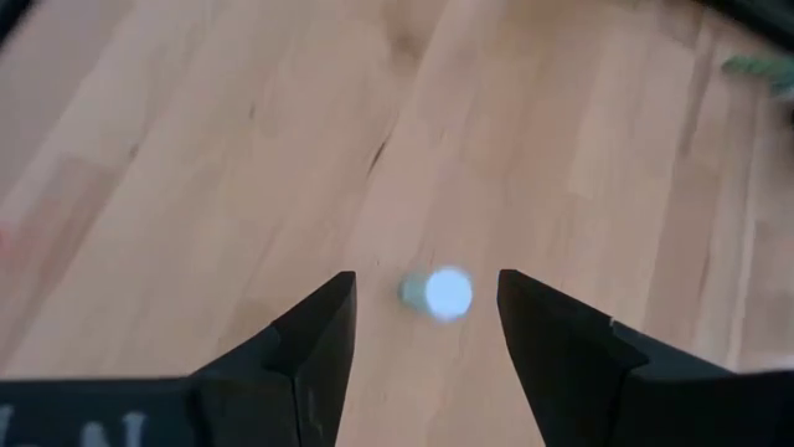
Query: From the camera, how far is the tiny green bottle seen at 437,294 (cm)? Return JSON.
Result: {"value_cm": 21.2}
